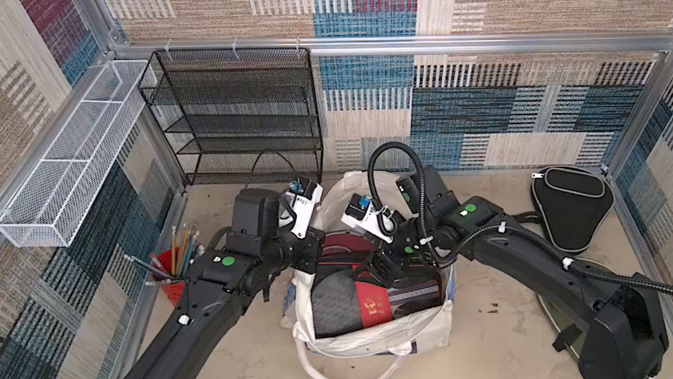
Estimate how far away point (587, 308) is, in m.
0.501
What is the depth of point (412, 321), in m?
0.748
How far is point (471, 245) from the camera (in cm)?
59.3
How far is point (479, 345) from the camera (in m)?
0.930
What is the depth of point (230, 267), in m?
0.560
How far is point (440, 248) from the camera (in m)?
0.647
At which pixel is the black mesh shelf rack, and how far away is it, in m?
(218, 113), 1.115 m
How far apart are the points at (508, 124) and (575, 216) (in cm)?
28.4
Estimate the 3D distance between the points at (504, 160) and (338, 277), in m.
0.638
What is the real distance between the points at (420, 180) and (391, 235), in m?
0.125
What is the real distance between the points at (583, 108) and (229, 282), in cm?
96.7
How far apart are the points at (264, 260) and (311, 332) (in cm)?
18.8
